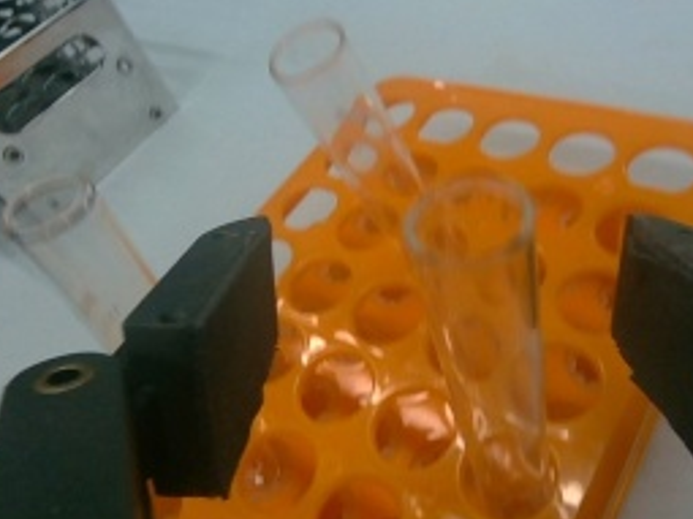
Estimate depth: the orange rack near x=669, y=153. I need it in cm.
16.5

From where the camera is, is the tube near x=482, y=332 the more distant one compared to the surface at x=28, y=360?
Nope

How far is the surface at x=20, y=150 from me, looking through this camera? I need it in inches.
11.5

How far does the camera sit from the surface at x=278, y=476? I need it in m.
0.131

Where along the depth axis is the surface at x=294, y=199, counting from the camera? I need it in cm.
18.6

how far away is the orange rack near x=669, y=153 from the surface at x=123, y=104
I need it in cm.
26.7

